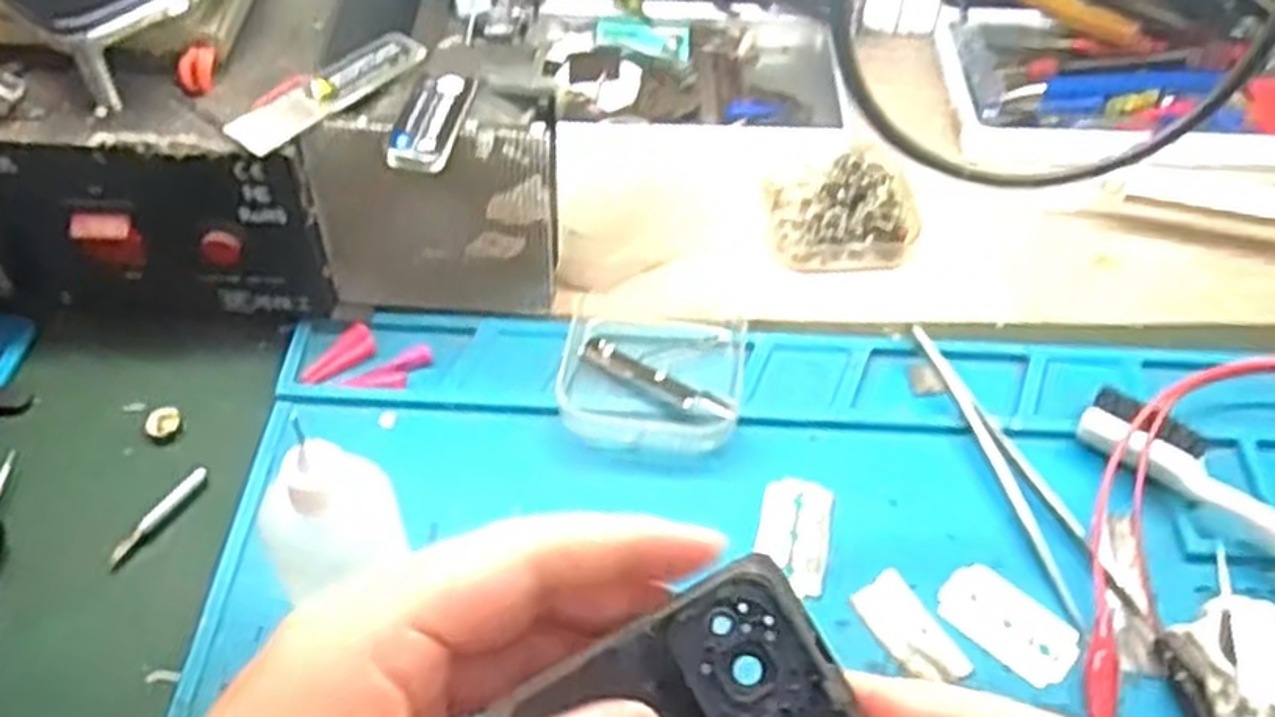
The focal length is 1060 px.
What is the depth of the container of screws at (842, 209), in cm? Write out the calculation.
Edges: (767, 211), (917, 211)
Real size parallel to the image plane ≈ 6.3 cm
Size in the image = 917 - 767 = 150 px
Distance from the camera = focal length * real size / size in the image = 1060 * 6.3 / 150 = 44.5 cm
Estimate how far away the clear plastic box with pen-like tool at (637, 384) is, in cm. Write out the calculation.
Edges: (554, 383), (742, 383)
Real size parallel to the image plane ≈ 6.7 cm
Size in the image = 742 - 554 = 188 px
Distance from the camera = focal length * real size / size in the image = 1060 * 6.7 / 188 = 37.8 cm
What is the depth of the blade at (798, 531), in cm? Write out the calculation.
Edges: (815, 482), (798, 596)
Real size parallel to the image plane ≈ 3.8 cm
Size in the image = sqrt((815 - 798)^2 + (596 - 482)^2) = 115 px
Distance from the camera = focal length * real size / size in the image = 1060 * 3.8 / 115 = 35.0 cm
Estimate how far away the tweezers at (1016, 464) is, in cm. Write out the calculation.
Edges: (911, 325), (1084, 629)
Real size parallel to the image plane ≈ 11.9 cm
Size in the image = sqrt((1084 - 911)^2 + (629 - 325)^2) = 350 px
Distance from the camera = focal length * real size / size in the image = 1060 * 11.9 / 350 = 36.0 cm
